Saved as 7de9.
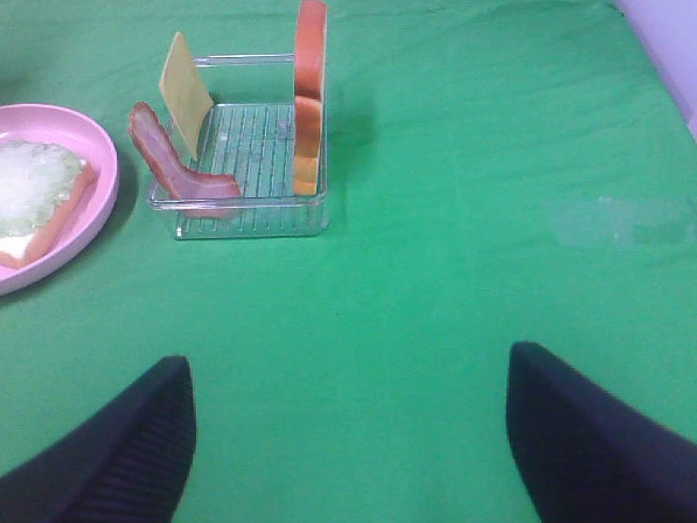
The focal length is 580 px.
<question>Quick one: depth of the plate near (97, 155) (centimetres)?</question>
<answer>50.7</answer>
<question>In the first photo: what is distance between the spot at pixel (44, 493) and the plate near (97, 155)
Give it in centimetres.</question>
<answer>48.7</answer>
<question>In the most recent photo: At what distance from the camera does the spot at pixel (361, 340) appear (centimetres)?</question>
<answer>40.6</answer>
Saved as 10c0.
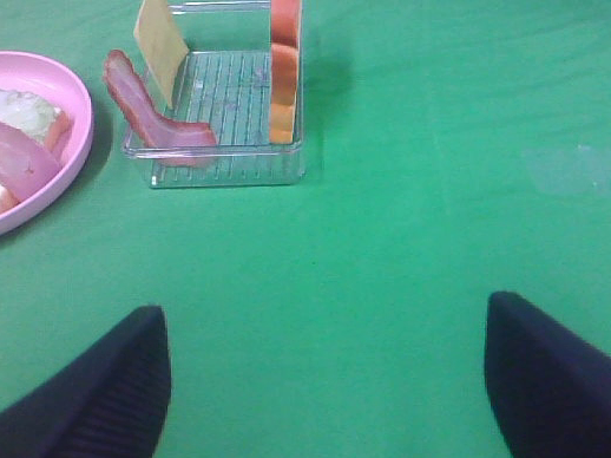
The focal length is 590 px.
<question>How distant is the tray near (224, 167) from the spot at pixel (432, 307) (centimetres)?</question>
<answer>18.8</answer>
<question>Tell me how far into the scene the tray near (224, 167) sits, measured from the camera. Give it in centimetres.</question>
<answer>45.7</answer>
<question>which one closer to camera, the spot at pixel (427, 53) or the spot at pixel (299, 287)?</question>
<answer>spot at pixel (299, 287)</answer>
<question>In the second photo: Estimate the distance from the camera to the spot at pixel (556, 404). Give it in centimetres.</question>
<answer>9.2</answer>
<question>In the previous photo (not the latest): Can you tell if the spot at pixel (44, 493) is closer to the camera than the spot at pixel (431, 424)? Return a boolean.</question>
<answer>True</answer>
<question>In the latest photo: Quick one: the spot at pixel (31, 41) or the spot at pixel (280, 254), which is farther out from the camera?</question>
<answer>spot at pixel (31, 41)</answer>
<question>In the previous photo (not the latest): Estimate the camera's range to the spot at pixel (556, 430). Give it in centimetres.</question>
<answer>9.9</answer>
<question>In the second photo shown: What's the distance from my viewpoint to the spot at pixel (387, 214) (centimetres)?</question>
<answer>44.4</answer>
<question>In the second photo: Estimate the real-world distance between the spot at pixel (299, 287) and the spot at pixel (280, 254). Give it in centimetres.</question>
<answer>3.1</answer>
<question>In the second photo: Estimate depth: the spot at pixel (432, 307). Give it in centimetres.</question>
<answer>39.5</answer>
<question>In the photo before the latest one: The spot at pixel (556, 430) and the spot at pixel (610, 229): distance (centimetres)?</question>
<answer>40.7</answer>
